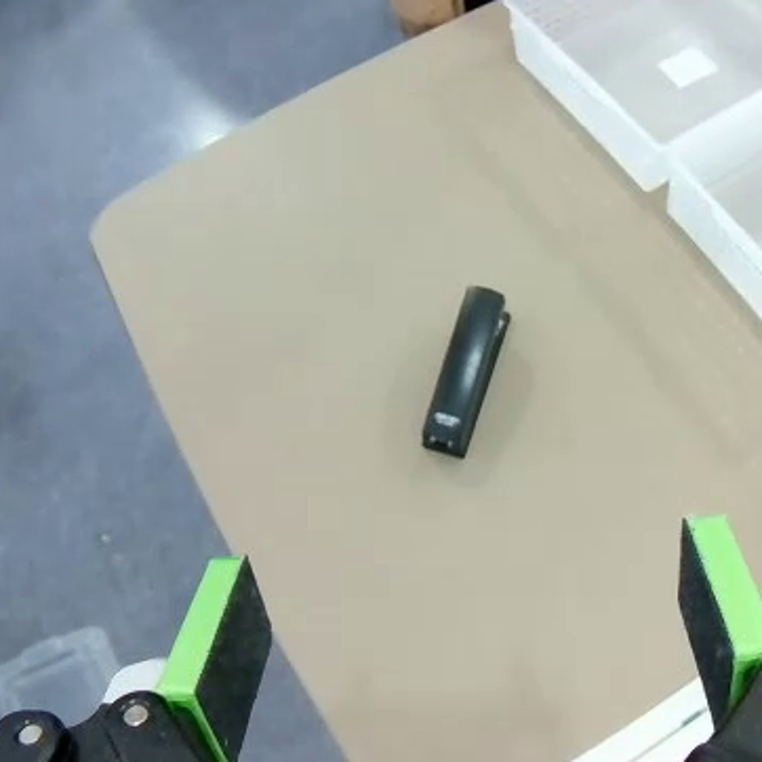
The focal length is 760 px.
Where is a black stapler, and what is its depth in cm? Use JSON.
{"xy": [480, 327], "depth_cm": 53.4}
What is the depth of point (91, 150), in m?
1.93
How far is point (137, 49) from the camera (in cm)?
209.0
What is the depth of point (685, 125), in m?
0.64
